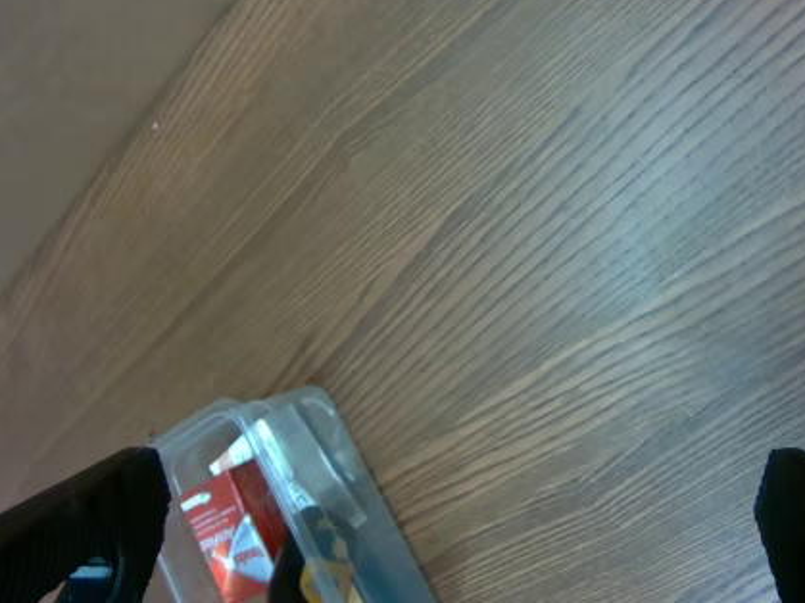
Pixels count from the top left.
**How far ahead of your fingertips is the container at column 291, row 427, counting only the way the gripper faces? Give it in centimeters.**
28.2

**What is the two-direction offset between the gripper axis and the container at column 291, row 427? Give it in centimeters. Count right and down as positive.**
[-11.8, 22.6]

